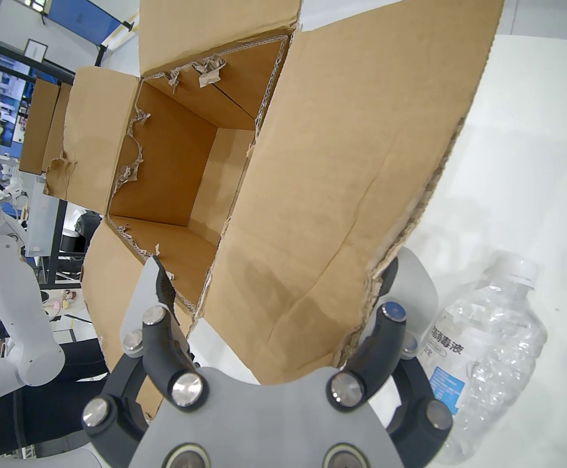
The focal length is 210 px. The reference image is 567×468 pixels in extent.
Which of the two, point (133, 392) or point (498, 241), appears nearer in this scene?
point (133, 392)

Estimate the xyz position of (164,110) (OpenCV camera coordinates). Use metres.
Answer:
(-0.194, -0.214, 0.363)

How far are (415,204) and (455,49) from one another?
0.07 m

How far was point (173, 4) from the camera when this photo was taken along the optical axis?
0.23 meters

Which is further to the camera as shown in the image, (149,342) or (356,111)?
(356,111)

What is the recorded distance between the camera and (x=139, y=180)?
1.224 feet

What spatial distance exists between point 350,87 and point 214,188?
38.0cm

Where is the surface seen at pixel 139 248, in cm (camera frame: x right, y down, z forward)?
(-17.7, 1.9, 27.7)

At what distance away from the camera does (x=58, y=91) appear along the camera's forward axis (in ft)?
2.06

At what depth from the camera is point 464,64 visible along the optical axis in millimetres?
80

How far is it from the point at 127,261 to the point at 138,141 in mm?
213

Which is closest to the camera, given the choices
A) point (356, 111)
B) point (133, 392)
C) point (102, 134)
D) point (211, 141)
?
point (133, 392)

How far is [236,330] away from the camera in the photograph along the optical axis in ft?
0.49

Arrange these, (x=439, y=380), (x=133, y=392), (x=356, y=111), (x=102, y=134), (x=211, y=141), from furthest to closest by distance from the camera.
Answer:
(x=211, y=141) > (x=102, y=134) > (x=439, y=380) > (x=356, y=111) > (x=133, y=392)

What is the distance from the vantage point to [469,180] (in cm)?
20.4

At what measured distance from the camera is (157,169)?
39.2 cm

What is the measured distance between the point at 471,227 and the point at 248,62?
26.9 cm

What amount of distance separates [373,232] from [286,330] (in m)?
0.07

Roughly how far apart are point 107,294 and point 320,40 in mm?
351

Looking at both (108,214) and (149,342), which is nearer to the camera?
(149,342)

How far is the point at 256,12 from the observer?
6.23 inches

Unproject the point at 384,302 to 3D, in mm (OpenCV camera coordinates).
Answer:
(36, 23, 71)

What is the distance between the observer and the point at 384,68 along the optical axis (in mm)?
98
